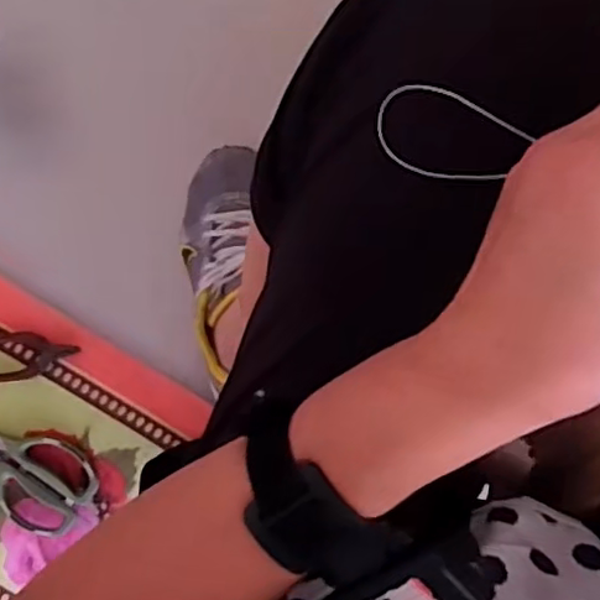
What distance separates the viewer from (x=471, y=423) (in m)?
0.240

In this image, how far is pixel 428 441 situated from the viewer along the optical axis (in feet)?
0.800

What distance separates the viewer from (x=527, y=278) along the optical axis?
0.221 metres

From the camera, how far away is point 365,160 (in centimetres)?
33.9

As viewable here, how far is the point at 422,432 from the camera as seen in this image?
0.244 metres

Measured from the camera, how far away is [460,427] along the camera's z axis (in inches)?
9.49

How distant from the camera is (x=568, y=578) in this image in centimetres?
38.2

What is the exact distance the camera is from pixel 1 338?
28.71 inches

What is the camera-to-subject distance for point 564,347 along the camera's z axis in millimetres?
223
